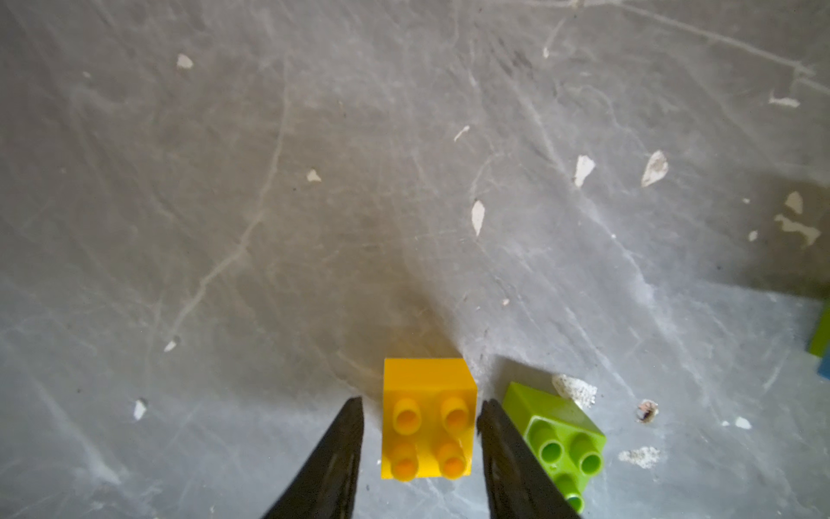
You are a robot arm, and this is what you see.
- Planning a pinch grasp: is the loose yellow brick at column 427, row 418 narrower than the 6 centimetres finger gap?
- Yes.
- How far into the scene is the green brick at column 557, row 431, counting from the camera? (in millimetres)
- 102 millimetres.
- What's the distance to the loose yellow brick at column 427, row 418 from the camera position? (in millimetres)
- 92 millimetres.
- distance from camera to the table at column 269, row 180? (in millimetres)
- 99 millimetres.
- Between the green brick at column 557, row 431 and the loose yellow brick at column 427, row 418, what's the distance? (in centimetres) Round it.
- 5 centimetres.
